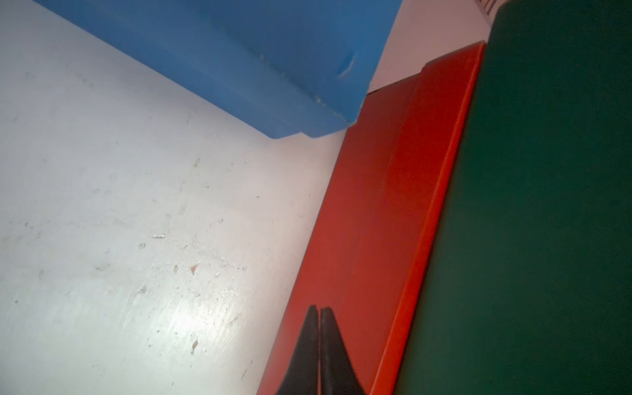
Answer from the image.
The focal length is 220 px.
<question>Suppose the blue shoebox at 274,68 gets towed away from the red shoebox at 382,205. Which side of the blue shoebox at 274,68 is at the back, right or left?</question>
<answer>right</answer>
<question>Assuming the lens faces south, is the red shoebox at 382,205 west or east of the green shoebox at 547,205?</question>
<answer>east</answer>
<question>If a push sent the blue shoebox at 274,68 sliding toward the green shoebox at 547,205, which direction would it head from the camera's viewpoint, left or right?</question>
<answer>right</answer>
